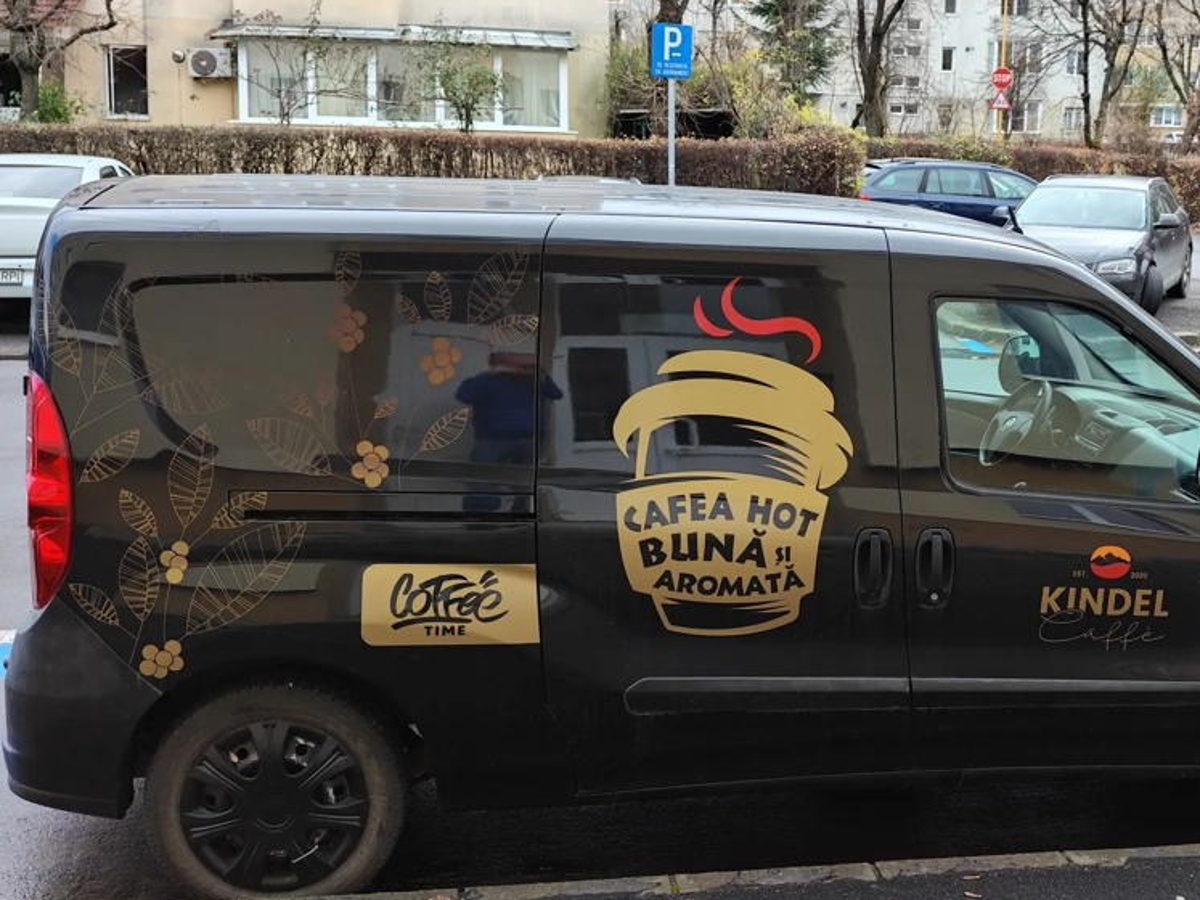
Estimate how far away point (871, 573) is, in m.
4.170
